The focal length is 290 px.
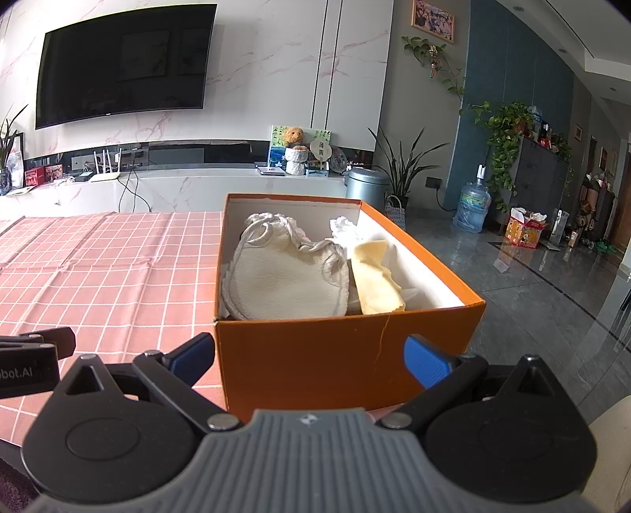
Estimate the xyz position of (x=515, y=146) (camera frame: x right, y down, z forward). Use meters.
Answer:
(1.789, -1.036, 1.974)

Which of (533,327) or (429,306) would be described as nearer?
(429,306)

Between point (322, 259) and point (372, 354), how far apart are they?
14.7cm

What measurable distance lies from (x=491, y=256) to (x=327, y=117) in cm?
149.9

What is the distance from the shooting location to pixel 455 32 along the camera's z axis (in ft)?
5.410

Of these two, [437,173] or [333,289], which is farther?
[437,173]

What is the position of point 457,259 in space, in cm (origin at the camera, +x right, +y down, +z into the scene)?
(92.3, -3.9, 170.2)

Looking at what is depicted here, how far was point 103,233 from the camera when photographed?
52.2 centimetres

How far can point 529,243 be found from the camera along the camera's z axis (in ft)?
7.107

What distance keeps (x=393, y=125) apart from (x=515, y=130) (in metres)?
1.210

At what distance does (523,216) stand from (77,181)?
3.381 metres

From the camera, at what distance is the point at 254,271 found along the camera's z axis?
0.289 m

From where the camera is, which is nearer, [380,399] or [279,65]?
[380,399]

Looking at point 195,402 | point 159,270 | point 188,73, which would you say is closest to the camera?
point 195,402

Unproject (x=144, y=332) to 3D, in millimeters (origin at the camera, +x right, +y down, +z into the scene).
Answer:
(-194, 77, 300)

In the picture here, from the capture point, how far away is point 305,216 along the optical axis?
1.491 feet

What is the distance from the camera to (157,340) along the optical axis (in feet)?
0.960

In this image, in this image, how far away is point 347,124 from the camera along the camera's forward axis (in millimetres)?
1860

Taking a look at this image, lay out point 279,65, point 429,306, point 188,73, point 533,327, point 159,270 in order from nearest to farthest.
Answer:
1. point 429,306
2. point 159,270
3. point 533,327
4. point 188,73
5. point 279,65

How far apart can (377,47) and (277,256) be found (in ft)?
6.775

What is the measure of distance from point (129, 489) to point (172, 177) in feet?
5.652

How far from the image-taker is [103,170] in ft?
4.817

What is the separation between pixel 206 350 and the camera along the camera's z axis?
0.374 ft
